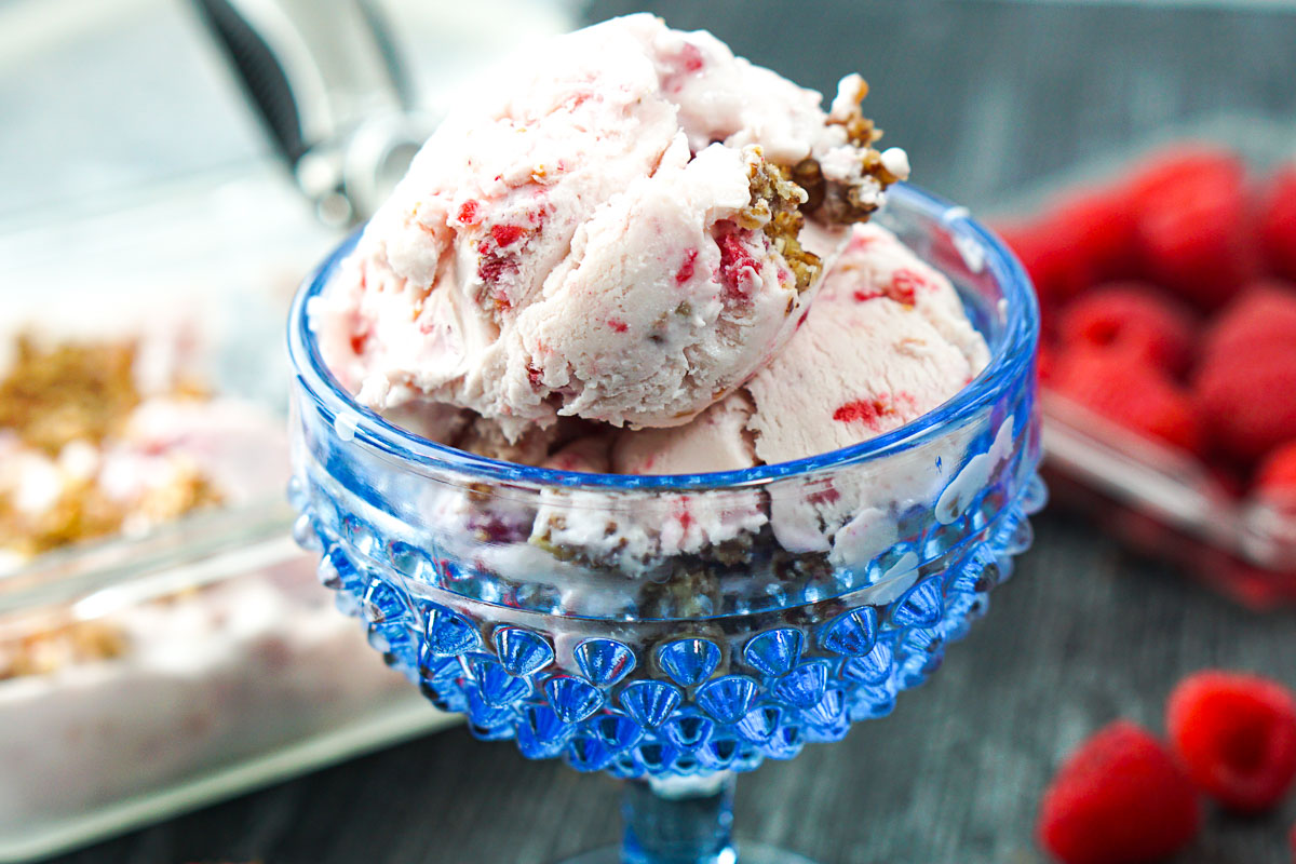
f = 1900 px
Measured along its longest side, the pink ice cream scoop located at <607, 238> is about 7.3 cm.
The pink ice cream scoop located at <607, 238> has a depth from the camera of 22.7 cm.
